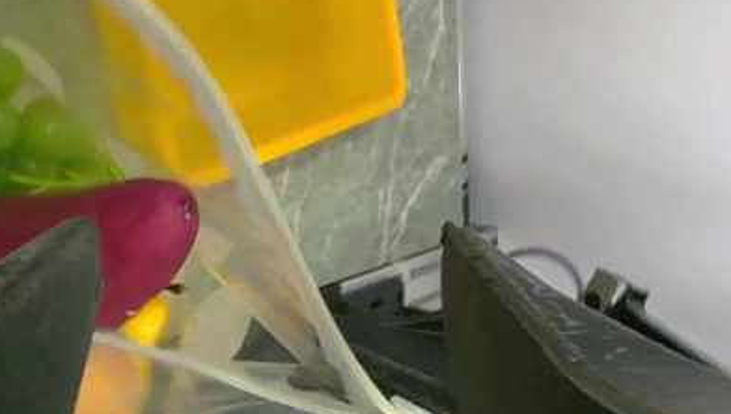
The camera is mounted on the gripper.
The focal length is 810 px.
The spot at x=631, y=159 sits 80.0 centimeters from the camera.
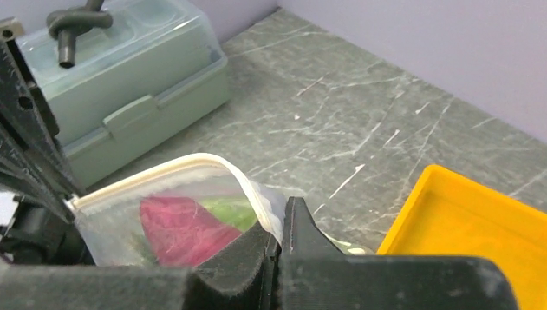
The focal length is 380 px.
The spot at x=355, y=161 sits 70.3 centimeters from the camera.
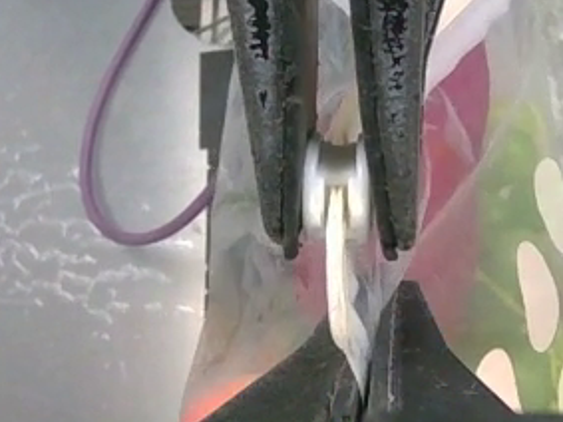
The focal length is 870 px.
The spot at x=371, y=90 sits 11.0 centimeters from the camera.
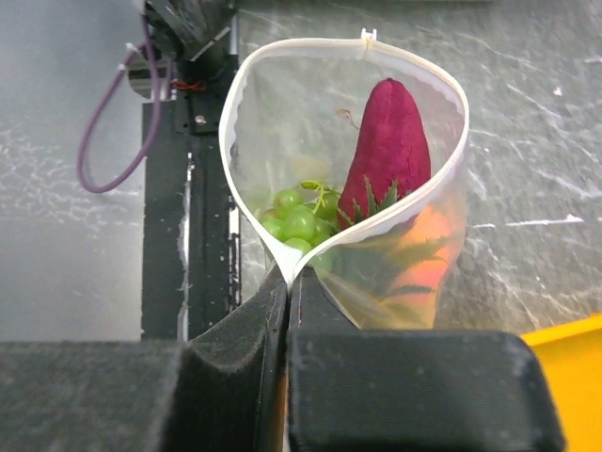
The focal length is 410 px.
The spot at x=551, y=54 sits 55.3 centimeters from the camera.
